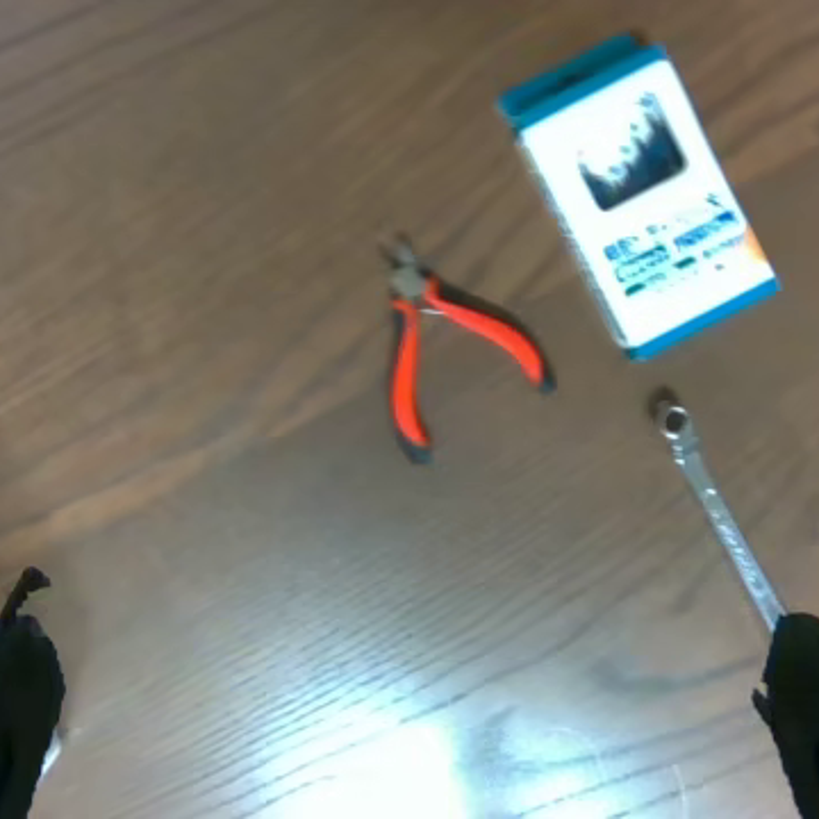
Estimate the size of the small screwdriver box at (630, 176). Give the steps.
True size ≈ 14.7 cm
Opposite edges: (573, 60), (704, 325)
Apparent size = sqrt((704 - 573)^2 + (325 - 60)^2) = 296 px
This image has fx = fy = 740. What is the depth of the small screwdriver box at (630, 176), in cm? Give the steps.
Depth = focal length * true size / apparent size = 740 * 14.7 / 296 = 36.8 cm
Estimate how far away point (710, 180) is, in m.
0.348
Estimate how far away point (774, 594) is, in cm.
37.5
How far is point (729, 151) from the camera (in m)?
0.369
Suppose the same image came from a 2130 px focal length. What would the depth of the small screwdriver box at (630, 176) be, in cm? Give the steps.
Depth = focal length * true size / apparent size = 2130 * 14.7 / 296 = 105.8 cm
